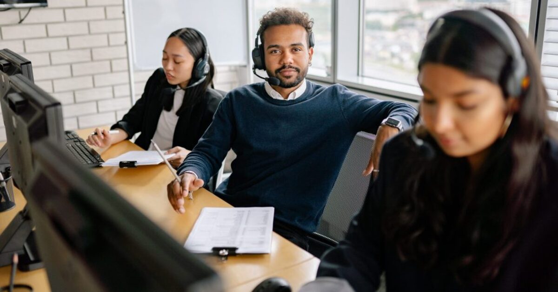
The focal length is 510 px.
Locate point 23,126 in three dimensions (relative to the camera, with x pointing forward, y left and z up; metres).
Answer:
(1.00, 0.50, 0.04)

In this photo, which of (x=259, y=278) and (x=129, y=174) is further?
(x=129, y=174)

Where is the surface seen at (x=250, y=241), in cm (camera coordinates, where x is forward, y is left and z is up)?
(129, 7, -24)

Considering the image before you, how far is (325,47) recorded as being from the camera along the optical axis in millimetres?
3420

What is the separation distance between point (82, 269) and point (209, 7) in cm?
321

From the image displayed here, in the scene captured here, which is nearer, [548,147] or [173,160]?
[548,147]

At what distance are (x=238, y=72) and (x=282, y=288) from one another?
308 centimetres

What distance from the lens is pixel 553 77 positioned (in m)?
2.14

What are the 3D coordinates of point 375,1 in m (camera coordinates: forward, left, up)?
(3.05, -0.58, 0.87)

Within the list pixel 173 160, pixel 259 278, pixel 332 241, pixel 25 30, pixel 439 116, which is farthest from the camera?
pixel 25 30

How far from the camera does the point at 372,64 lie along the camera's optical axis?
3219 mm

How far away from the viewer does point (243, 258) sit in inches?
48.7

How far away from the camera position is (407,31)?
9.40ft

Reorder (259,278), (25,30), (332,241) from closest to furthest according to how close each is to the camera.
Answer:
1. (259,278)
2. (332,241)
3. (25,30)

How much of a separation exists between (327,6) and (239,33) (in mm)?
700

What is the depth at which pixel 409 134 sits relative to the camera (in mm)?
1016

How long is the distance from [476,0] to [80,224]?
7.99 feet

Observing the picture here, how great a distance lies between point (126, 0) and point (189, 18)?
16.8 inches

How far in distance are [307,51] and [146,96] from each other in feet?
3.50

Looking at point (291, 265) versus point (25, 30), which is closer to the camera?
point (291, 265)

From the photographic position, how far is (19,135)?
1.07 metres

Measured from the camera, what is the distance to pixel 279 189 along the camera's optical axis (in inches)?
69.4

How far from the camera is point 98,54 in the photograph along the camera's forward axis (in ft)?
11.1
